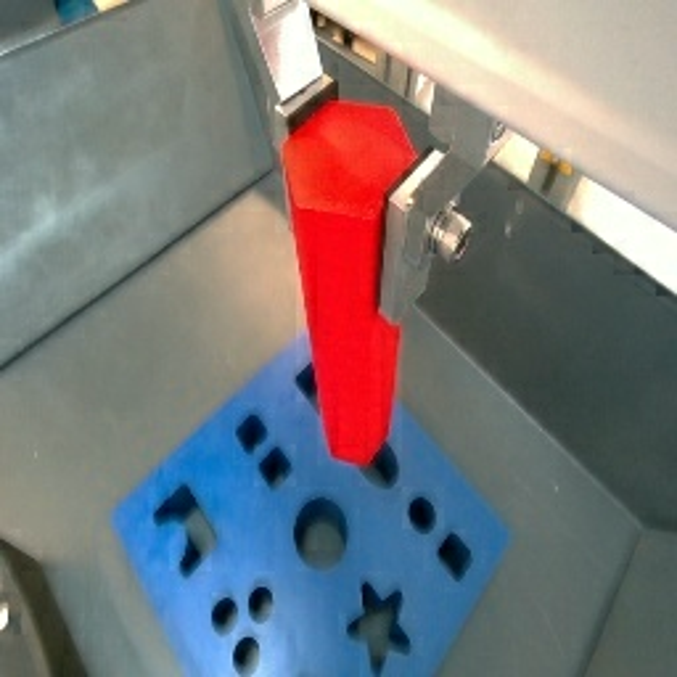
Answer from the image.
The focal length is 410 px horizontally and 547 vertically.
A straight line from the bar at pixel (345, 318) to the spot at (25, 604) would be 12 inches long.
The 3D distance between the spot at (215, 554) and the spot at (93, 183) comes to 13 inches.
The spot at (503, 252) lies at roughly 15 inches from the camera.
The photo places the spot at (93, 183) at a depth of 18 inches.
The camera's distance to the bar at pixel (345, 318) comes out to 6 inches.
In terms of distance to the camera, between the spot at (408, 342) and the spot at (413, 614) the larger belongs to the spot at (408, 342).
